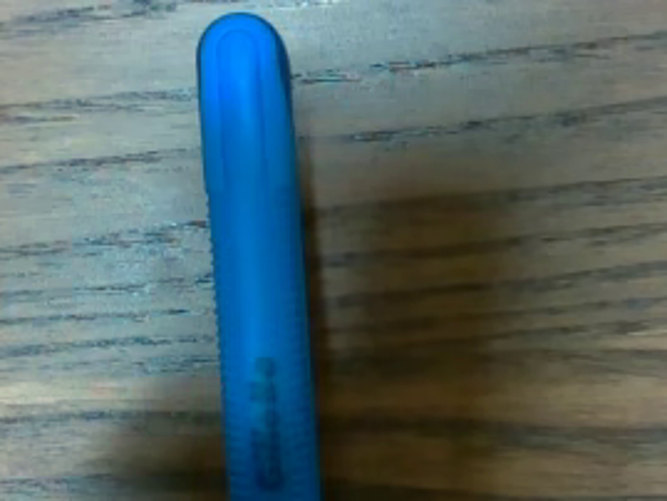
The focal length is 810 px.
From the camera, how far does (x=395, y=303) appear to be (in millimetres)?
102

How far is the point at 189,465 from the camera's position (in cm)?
10.3

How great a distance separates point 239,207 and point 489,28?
0.04 meters

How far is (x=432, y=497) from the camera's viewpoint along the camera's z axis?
4.11 inches

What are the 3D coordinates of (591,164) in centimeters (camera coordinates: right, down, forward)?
(3.2, -1.0, 10.1)

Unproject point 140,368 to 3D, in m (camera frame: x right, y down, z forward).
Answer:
(-0.025, 0.015, 0.102)

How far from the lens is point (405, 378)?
4.04 inches

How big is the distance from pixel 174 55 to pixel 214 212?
22mm

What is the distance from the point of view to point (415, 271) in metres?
0.10

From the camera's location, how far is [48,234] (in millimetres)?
100

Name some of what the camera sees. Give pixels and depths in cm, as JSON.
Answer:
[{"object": "blue stick-like handle", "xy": [251, 288], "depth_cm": 8.9}]

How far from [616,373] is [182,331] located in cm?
5.5

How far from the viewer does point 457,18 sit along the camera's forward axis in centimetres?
9.9

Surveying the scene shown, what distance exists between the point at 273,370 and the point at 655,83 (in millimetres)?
58

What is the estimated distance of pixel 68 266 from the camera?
0.330 ft
